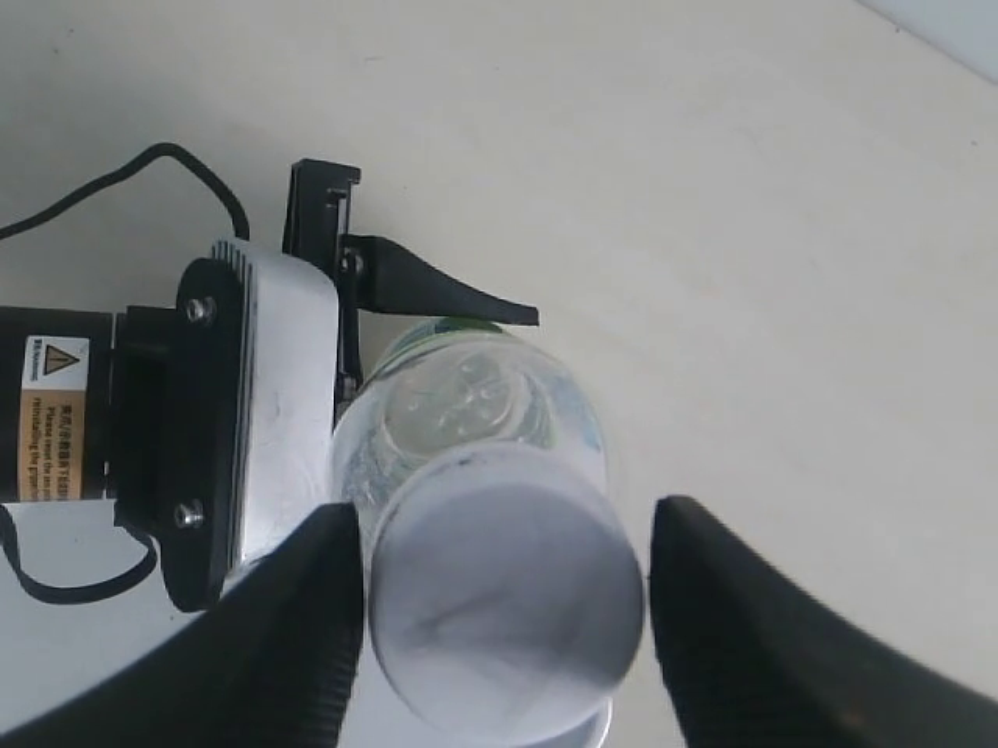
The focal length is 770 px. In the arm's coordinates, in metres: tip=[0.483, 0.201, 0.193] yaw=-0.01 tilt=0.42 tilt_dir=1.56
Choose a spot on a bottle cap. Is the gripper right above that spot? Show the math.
Bottle cap: pixel (507, 602)
Spot straight below the gripper: (507, 560)
Gap right in the picture ~ 0.000 m
Gap up in the picture ~ -0.002 m
Picture right, in the arm's axes = (cos(yaw), sin(yaw)) = (cos(-0.01), sin(-0.01)) = (1.000, -0.010)
Picture up, in the arm's axes = (-sin(yaw), cos(yaw)) = (0.010, 1.000)
Move = gap right * picture right + gap up * picture up = 0.000 * (1.000, -0.010) + (-0.002) * (0.010, 1.000) = (0.000, -0.002) m
Target = tip + move = (0.483, 0.201) + (0.000, -0.002) = (0.483, 0.199) m
Length of the move = sqrt(0.000**2 + (-0.002)**2) = 0.002 m
Lined up (within 0.02 m)? 0.002 < 0.02, so yes
